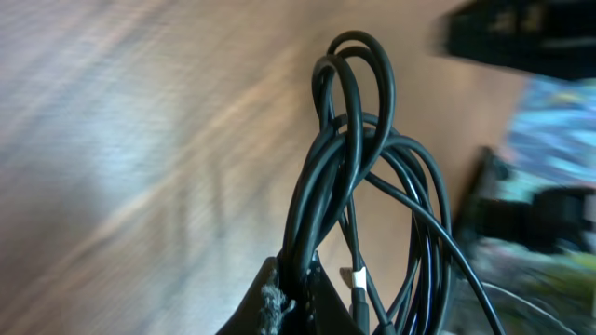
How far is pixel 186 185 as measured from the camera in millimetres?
253

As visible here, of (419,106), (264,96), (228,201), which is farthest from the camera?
(419,106)

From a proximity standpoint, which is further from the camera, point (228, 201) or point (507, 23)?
point (228, 201)

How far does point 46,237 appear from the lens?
0.652ft

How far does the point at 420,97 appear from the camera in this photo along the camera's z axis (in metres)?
0.458

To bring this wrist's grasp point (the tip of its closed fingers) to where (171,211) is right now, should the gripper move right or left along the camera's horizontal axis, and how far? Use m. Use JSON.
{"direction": "left", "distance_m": 0.102}

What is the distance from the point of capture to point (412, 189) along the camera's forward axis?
0.127 m

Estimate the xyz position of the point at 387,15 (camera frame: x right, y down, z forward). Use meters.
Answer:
(0.124, -0.213, 0.420)

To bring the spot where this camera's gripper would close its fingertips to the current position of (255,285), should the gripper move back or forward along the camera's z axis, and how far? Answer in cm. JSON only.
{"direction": "back", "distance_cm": 2.1}

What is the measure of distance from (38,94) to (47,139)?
30mm

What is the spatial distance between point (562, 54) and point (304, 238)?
169 millimetres

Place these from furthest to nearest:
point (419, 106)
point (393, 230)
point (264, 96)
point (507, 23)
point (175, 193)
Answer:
point (419, 106) > point (393, 230) > point (264, 96) > point (175, 193) > point (507, 23)

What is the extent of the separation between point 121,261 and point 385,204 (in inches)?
11.95

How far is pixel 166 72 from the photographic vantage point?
0.247 metres

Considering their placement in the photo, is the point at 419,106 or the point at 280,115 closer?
the point at 280,115

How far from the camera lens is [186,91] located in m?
0.256

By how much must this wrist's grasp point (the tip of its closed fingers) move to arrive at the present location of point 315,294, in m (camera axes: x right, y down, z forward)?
(0.005, -0.004, -0.024)

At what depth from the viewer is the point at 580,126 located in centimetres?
84.7

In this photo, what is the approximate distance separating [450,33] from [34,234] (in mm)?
290

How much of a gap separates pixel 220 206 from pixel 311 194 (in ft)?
0.624

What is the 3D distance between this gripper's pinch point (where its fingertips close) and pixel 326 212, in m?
0.022

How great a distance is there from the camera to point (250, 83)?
291 millimetres

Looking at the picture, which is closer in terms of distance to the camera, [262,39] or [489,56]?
[489,56]

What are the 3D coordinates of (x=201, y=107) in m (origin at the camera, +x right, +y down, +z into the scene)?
(-0.085, -0.053, 0.263)

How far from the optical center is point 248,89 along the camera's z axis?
0.950ft

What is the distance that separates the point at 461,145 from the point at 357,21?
0.293 m

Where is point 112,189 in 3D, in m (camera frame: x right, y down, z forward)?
(-0.138, 0.016, 0.221)
